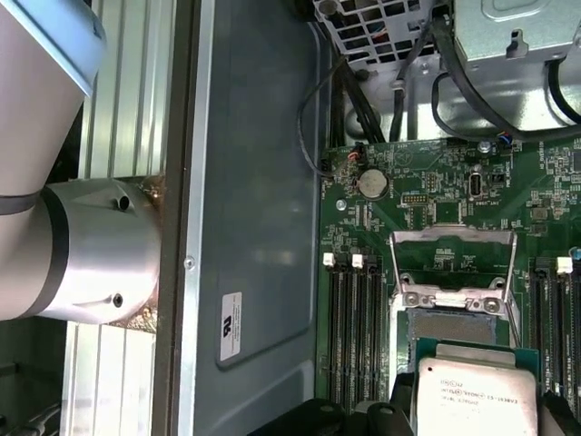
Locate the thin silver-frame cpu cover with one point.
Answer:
(451, 236)

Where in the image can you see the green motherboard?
(436, 191)

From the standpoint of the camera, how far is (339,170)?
24.5 cm
